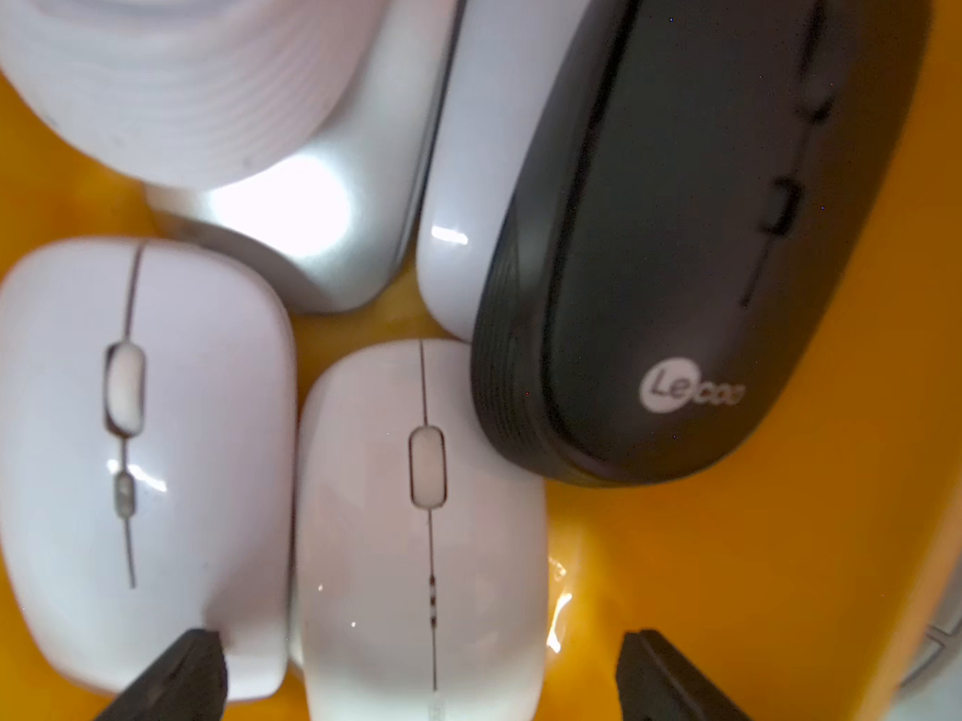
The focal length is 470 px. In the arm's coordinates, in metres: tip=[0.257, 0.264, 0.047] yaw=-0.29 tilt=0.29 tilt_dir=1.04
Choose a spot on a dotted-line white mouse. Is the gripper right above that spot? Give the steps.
Dotted-line white mouse: pixel (421, 540)
Spot straight below the gripper: (436, 634)
Error right in the image ≈ -0.004 m
Error up in the image ≈ 0.019 m
Image right, in the arm's axes = (cos(yaw), sin(yaw)) = (cos(-0.29), sin(-0.29)) = (0.958, -0.286)
Image up, in the arm's axes = (-sin(yaw), cos(yaw)) = (0.286, 0.958)
Move = error right × image right + error up × image up = -0.004 × (0.958, -0.286) + 0.019 × (0.286, 0.958) = (0.002, 0.019) m
Goal = tip + move = (0.257, 0.264) + (0.002, 0.019) = (0.259, 0.283) m
Length of the move = √(0.002² + 0.019²) = 0.019 m
Lined up (within 0.02 m)? 0.019 < 0.02, so yes
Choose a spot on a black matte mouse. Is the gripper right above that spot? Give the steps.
Black matte mouse: pixel (675, 263)
Spot straight below the gripper: (436, 634)
Error right in the image ≈ 0.035 m
Error up in the image ≈ 0.072 m
Image right, in the arm's axes = (cos(yaw), sin(yaw)) = (cos(-0.29), sin(-0.29)) = (0.958, -0.286)
Image up, in the arm's axes = (-sin(yaw), cos(yaw)) = (0.286, 0.958)
Move = error right × image right + error up × image up = 0.035 × (0.958, -0.286) + 0.072 × (0.286, 0.958) = (0.054, 0.059) m
Goal = tip + move = (0.257, 0.264) + (0.054, 0.059) = (0.311, 0.323) m
Length of the move = √(0.054² + 0.059²) = 0.080 m
Lined up (within 0.02 m)? 0.080 ≥ 0.02, so no
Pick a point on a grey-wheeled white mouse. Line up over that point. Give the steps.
Grey-wheeled white mouse: pixel (130, 444)
Spot straight below the gripper: (436, 634)
Error right in the image ≈ -0.060 m
Error up in the image ≈ 0.041 m
Image right, in the arm's axes = (cos(yaw), sin(yaw)) = (cos(-0.29), sin(-0.29)) = (0.958, -0.286)
Image up, in the arm's axes = (-sin(yaw), cos(yaw)) = (0.286, 0.958)
Move = error right × image right + error up × image up = -0.060 × (0.958, -0.286) + 0.041 × (0.286, 0.958) = (-0.046, 0.056) m
Goal = tip + move = (0.257, 0.264) + (-0.046, 0.056) = (0.211, 0.320) m
Length of the move = √((-0.046)² + 0.056²) = 0.072 m
Already lined up (within 0.02 m)? 0.072 ≥ 0.02, so no
